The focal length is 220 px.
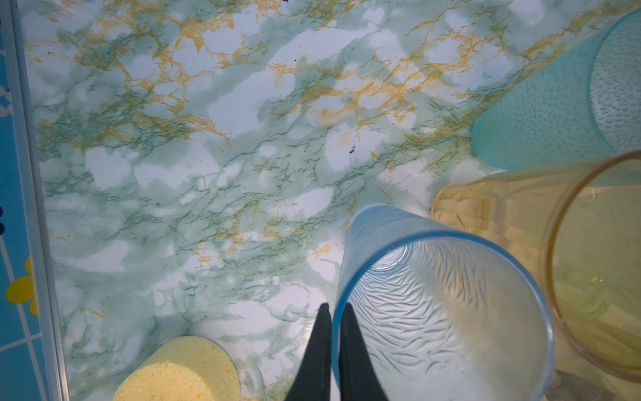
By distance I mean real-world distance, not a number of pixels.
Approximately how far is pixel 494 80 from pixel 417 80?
75 mm

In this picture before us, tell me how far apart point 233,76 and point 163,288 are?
0.21m

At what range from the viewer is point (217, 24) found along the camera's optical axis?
0.739 feet

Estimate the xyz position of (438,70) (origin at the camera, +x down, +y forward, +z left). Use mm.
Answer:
(-107, 223, -102)

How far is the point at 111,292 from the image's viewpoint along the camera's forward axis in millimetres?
230

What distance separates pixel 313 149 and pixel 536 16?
0.823ft

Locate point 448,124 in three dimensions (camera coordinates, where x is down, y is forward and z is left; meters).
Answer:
(-0.057, 0.223, -0.112)

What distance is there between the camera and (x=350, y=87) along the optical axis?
22.4 cm

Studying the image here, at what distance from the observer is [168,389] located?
7.63 inches

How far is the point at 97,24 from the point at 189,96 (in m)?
0.12

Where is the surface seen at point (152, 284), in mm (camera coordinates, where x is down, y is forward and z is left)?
(95, 229, 187)

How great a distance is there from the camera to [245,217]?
227mm

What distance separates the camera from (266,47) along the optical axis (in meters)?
0.23

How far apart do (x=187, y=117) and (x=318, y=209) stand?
0.16 metres

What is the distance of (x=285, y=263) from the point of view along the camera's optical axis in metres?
0.23

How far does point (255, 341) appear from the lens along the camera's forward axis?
0.23 metres

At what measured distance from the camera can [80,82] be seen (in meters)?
0.23

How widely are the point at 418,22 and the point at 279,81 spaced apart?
0.15 meters
